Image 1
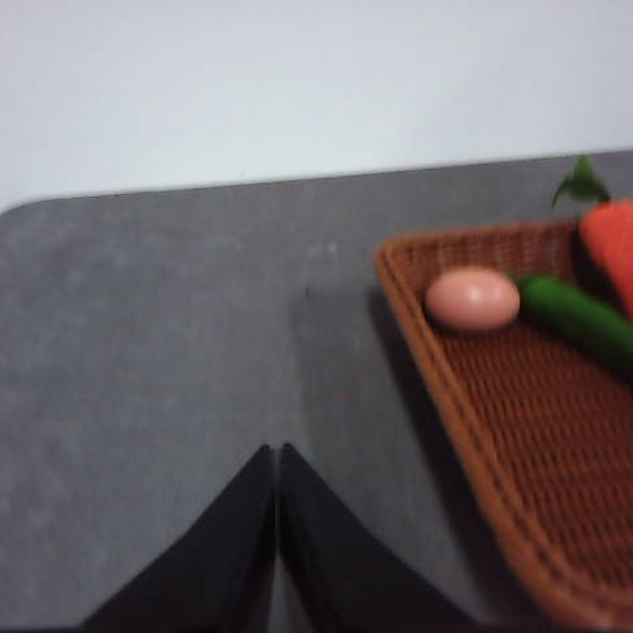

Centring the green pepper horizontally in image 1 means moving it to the left.
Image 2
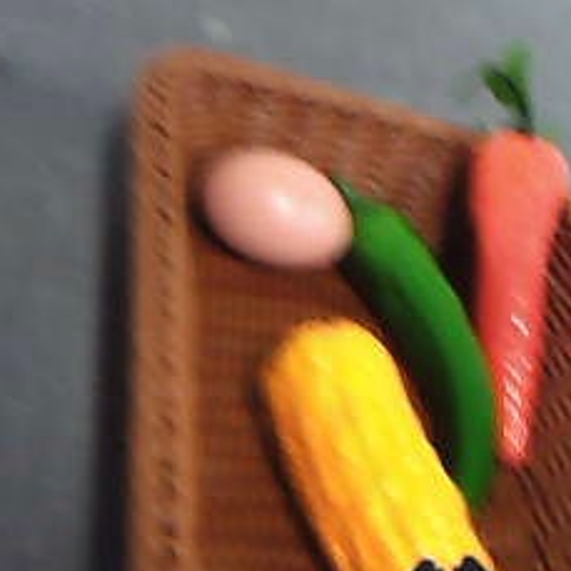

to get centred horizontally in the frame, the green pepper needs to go left.
